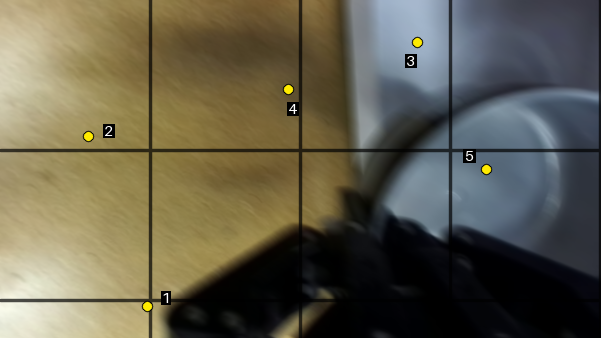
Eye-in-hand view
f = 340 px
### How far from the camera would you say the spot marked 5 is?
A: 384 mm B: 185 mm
B

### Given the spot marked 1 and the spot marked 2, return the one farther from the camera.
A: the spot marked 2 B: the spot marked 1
B

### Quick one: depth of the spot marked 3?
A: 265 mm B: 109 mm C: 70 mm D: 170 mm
A

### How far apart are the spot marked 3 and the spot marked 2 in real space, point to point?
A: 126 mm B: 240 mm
B

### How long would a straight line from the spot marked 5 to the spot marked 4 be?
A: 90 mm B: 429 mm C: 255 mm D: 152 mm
D

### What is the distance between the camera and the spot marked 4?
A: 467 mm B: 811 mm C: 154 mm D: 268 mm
D

